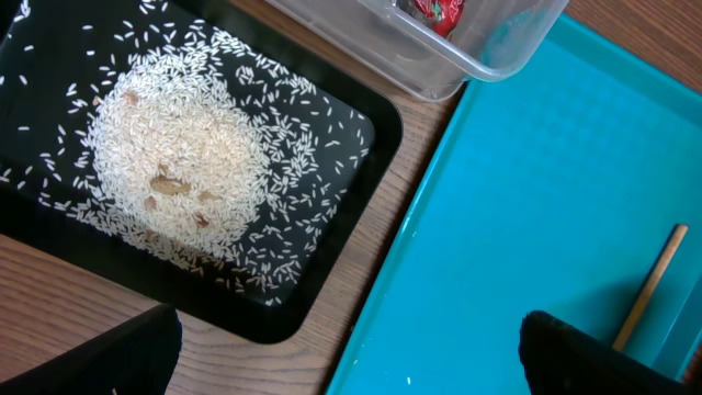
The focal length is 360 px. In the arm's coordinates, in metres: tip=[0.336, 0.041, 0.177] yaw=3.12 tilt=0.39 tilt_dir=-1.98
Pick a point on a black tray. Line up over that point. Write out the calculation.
Black tray: at (33, 224)
Spot straight below the gripper: (315, 219)
Error right in the image ≈ -0.188 m
Error up in the image ≈ 0.001 m
Image right, in the arm's axes = (cos(yaw), sin(yaw)) = (cos(3.12), sin(3.12)) = (-1.000, 0.022)
Image up, in the arm's axes = (-sin(yaw), cos(yaw)) = (-0.022, -1.000)
Move = error right × image right + error up × image up = -0.188 × (-1.000, 0.022) + 0.001 × (-0.022, -1.000) = (0.188, -0.005) m
Goal = tip + move = (0.336, 0.041) + (0.188, -0.005) = (0.524, 0.036) m
Length of the move = √(0.188² + (-0.005)²) = 0.188 m
Already lined up (within 0.02 m)? 0.188 ≥ 0.02, so no
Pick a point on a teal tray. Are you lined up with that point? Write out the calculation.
Teal tray: at (562, 185)
Spot straight below the gripper: (315, 219)
Error right in the image ≈ 0.205 m
Error up in the image ≈ 0.025 m
Image right, in the arm's axes = (cos(yaw), sin(yaw)) = (cos(3.12), sin(3.12)) = (-1.000, 0.022)
Image up, in the arm's axes = (-sin(yaw), cos(yaw)) = (-0.022, -1.000)
Move = error right × image right + error up × image up = 0.205 × (-1.000, 0.022) + 0.025 × (-0.022, -1.000) = (-0.206, -0.020) m
Goal = tip + move = (0.336, 0.041) + (-0.206, -0.020) = (0.130, 0.021) m
Length of the move = √((-0.206)² + (-0.020)²) = 0.207 m
Lined up (within 0.02 m)? 0.207 ≥ 0.02, so no
